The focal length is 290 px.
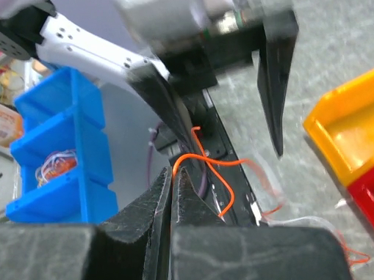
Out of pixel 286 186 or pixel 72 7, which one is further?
pixel 72 7

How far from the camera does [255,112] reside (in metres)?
0.552

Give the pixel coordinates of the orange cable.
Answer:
(201, 158)

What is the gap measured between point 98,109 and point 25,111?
8.23 inches

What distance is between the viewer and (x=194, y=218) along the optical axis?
0.083 meters

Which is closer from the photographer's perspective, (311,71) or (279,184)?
(279,184)

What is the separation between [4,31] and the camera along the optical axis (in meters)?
0.379

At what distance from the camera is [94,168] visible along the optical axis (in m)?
0.568

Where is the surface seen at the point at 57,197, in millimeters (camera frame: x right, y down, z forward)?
(-252, 112, 559)

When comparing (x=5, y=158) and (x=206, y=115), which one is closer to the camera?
(x=206, y=115)

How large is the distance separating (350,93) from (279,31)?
0.305 meters

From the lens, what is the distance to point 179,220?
0.267 feet

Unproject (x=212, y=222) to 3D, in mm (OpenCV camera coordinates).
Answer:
(7, 23, 79)

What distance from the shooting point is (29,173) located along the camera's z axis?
68.0 centimetres

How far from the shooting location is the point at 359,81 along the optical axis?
409 mm

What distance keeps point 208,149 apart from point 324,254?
0.527 meters

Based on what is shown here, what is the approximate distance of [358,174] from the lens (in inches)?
15.15

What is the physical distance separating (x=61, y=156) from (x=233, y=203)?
0.390 metres
